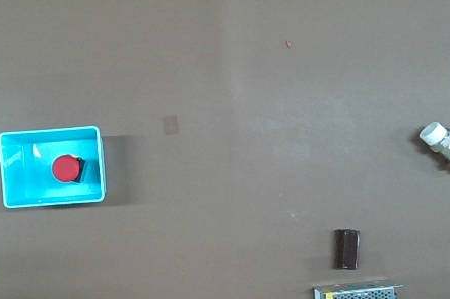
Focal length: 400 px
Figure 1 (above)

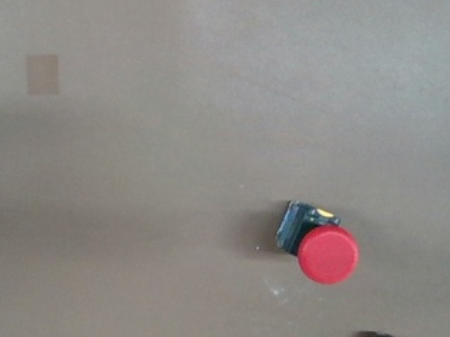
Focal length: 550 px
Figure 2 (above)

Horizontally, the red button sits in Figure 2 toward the right.
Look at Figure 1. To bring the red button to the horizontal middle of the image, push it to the right.
